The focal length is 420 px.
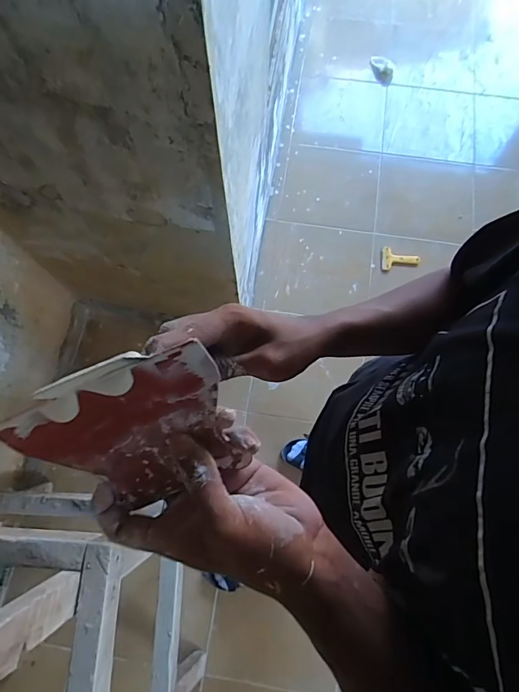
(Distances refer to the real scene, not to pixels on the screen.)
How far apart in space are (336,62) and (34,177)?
2.155 metres

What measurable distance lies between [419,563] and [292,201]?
1.601 m

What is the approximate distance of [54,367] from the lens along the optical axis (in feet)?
4.478

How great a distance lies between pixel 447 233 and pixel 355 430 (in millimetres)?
1503

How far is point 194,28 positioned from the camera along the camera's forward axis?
1.622 feet

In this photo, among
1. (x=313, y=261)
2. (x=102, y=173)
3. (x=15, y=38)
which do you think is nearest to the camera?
(x=15, y=38)

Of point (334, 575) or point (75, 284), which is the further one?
point (75, 284)

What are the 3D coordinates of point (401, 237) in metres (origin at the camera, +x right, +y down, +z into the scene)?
(0.562, -0.430, 1.652)

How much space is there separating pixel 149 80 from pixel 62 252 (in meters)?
0.681

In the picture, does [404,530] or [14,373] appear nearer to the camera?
[404,530]

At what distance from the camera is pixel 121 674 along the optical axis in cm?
115.8

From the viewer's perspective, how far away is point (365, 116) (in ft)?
5.967

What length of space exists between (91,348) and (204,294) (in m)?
0.503

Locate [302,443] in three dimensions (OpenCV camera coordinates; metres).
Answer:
(0.142, 0.317, 1.362)

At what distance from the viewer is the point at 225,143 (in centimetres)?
71.6

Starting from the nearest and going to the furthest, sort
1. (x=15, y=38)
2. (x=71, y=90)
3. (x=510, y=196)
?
(x=15, y=38), (x=71, y=90), (x=510, y=196)

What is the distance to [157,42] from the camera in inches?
20.58

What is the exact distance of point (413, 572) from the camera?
0.271 m

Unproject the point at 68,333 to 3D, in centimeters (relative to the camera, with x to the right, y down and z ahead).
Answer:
(-66.7, -4.5, 145.7)

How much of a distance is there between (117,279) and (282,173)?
35.24 inches

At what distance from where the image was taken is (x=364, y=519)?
366mm

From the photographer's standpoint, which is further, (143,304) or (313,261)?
(313,261)

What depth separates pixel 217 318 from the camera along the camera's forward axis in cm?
29.6
